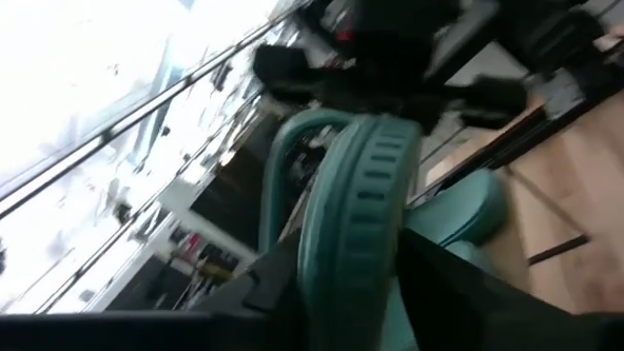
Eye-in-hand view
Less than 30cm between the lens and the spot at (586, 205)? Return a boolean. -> False
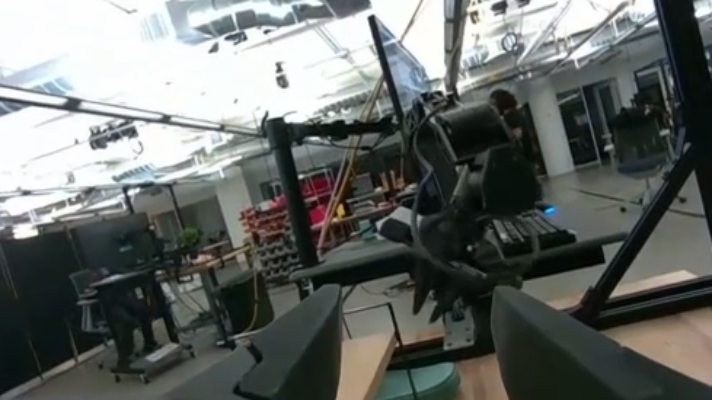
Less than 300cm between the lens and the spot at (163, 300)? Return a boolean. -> False
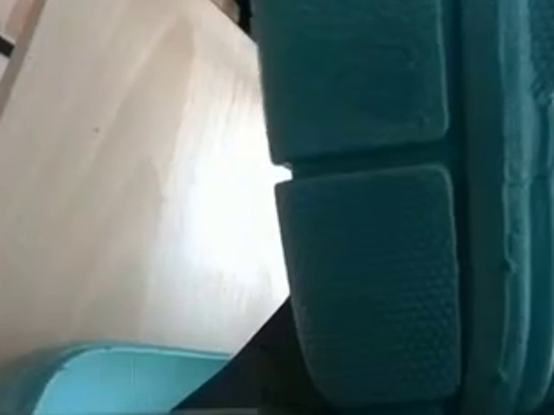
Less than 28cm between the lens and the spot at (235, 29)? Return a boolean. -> False
